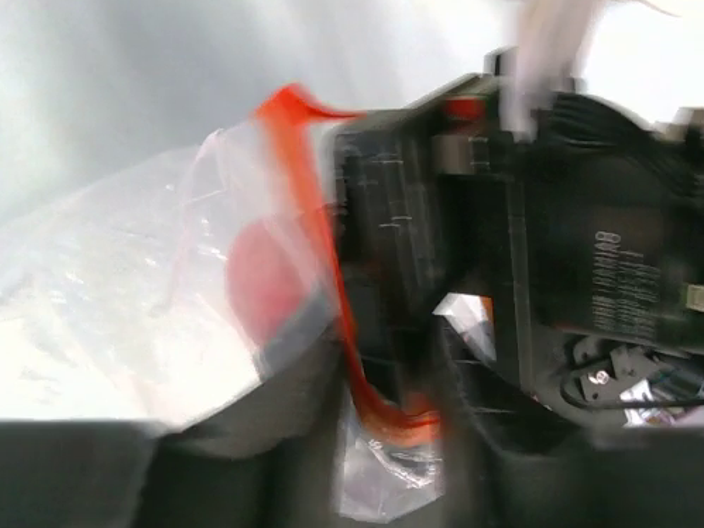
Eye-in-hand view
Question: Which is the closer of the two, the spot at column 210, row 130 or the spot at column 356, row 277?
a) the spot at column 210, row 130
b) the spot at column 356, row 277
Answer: b

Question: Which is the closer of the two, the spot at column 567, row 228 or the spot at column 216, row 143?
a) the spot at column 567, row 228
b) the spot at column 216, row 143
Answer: a

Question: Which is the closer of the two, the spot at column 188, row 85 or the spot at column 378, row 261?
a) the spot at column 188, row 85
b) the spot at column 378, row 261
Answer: b

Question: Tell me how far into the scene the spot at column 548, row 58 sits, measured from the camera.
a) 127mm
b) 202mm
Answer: a

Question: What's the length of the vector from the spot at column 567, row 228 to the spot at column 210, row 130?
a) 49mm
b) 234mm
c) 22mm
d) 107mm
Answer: b

